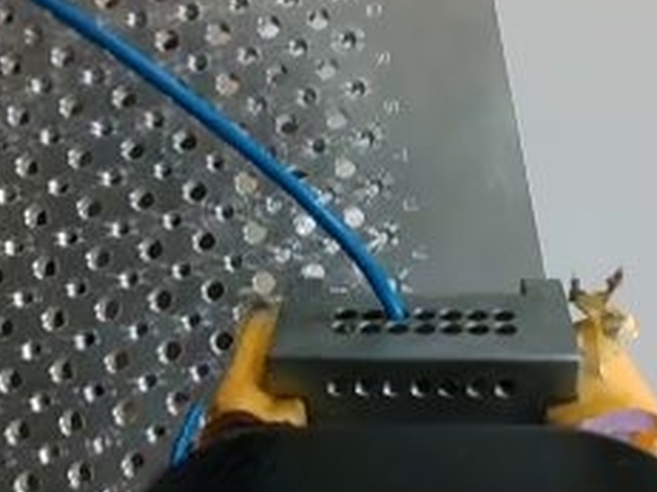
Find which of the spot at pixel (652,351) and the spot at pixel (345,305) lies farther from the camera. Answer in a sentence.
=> Ranking the spot at pixel (652,351) and the spot at pixel (345,305) by depth, the farther comes out as the spot at pixel (652,351).
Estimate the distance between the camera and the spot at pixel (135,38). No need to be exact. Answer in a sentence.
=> From the viewpoint of this photo, the spot at pixel (135,38) is 351 mm away.
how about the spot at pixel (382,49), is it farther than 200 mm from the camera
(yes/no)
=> yes
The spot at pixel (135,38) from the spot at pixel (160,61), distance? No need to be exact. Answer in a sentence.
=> Taking depth into account, the spot at pixel (135,38) and the spot at pixel (160,61) are 13 mm apart.
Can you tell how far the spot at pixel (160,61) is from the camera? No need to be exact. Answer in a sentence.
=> From the viewpoint of this photo, the spot at pixel (160,61) is 350 mm away.
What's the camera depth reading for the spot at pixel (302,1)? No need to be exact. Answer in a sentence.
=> The photo places the spot at pixel (302,1) at a depth of 352 mm.
